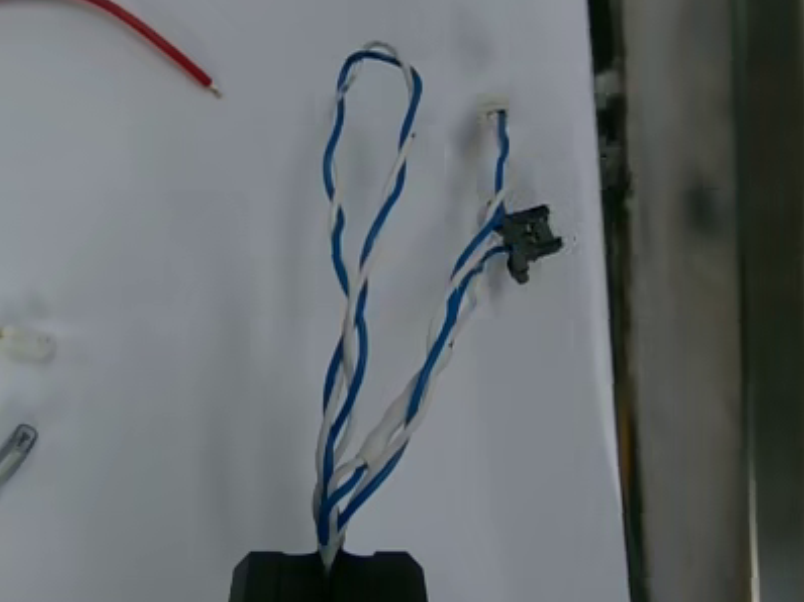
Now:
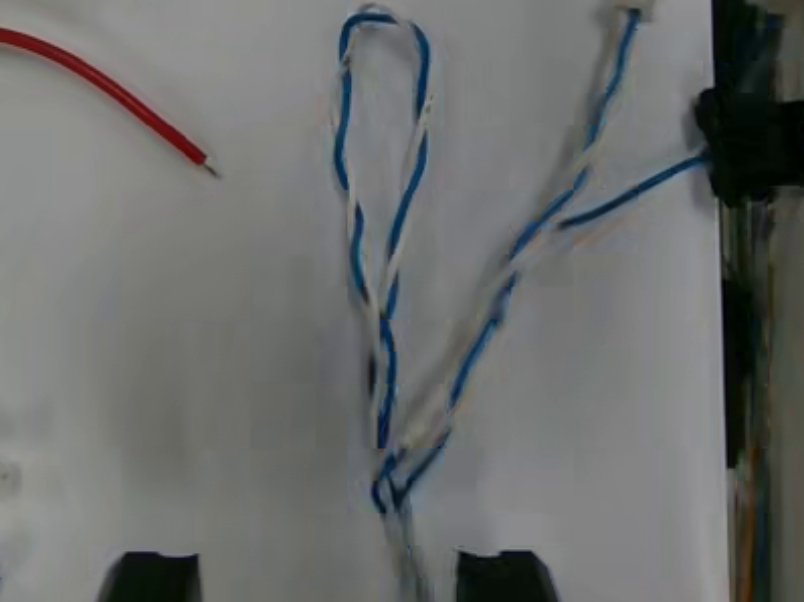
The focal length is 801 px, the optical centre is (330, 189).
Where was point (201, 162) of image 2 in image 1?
[207, 85]
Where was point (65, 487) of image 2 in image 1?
[94, 353]
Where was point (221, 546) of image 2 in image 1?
[221, 396]
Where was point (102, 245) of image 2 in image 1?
[128, 152]
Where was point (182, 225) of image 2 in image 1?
[193, 134]
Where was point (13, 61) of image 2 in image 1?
[60, 7]
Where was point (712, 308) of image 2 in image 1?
[593, 192]
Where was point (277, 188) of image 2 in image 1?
[267, 105]
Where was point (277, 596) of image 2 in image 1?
[266, 437]
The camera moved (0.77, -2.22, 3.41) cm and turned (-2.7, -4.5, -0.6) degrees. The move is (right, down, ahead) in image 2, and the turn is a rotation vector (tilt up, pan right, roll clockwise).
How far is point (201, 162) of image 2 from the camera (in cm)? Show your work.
In image 1: (207, 85)
Lens distortion: small
With the camera's turn undone = (207, 85) rotated by (2.7, 4.5, 0.6) degrees = (271, 46)
Shift in y = 46 − 162 = -116 px
Pixels from centre = 46 − 189 = -143 px
Depth = (focal length × move down − pixels from centre × move ahead) ÷ shift = (801 × (-2.22) − (-143) × 3.41) ÷ (-116) = (-1778.22 − (-487.63)) ÷ (-116) = -1290.59 ÷ (-116) = 11.1 cm
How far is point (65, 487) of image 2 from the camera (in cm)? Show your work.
In image 1: (94, 353)
Lens distortion: small
With the camera's turn undone = (94, 353) rotated by (2.7, 4.5, 0.6) degrees = (161, 309)
Shift in y = 309 − 487 = -178 px
Pixels from centre = 309 − 189 = 120 px
Depth = (focal length × move down − pixels from centre × move ahead) ÷ shift = (801 × (-2.22) − 120 × 3.41) ÷ (-178) = (-1778.22 − 409.2) ÷ (-178) = -2187.42 ÷ (-178) = 12.3 cm
